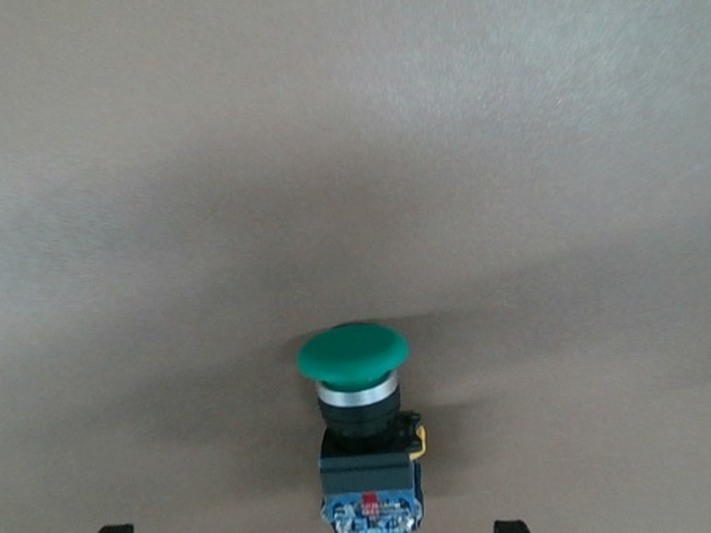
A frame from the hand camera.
Input: quick check: the spot at (375, 482) or the spot at (189, 488) closer to cam? Reply in plain English.
Output: The spot at (375, 482) is closer to the camera.
Input: Give me the depth of the spot at (281, 69). I need it in inches. Reply in plain English.
Output: The spot at (281, 69) sits about 8 inches away.
Input: Distance from camera to the spot at (548, 435): does it exceed 20 inches?
Output: No.
Input: If you measured straight from the spot at (189, 488) to the spot at (375, 482) with a ruler, what would you get, in inches? Reply in plain English.
Output: Just about 4 inches.
Input: What is the distance between the camera and the spot at (562, 137), in inches? Reply in plain English.
Output: That's 8 inches.
